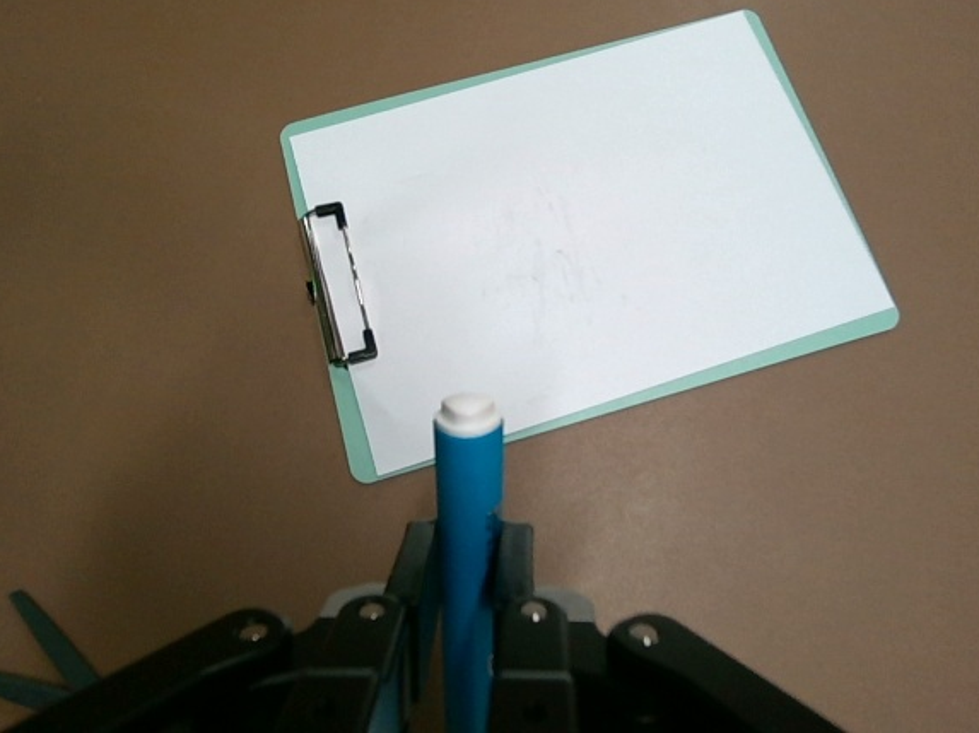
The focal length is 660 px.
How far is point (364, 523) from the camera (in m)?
0.337
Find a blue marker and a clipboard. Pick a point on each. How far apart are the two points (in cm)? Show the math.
Blue marker: at (468, 434), depth ≈ 14.9 cm
Clipboard: at (602, 229), depth ≈ 38.0 cm
Difference in the image plane ≈ 9.9 cm
Depth difference = 38.0 - 14.9 = 23.1 cm
Straight-line distance = sqrt(difference in the image plane^2 + depth difference^2) = sqrt(9.9^2 + 23.1^2) = 25.1 cm
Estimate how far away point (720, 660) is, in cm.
10.4
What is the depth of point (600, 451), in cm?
34.6
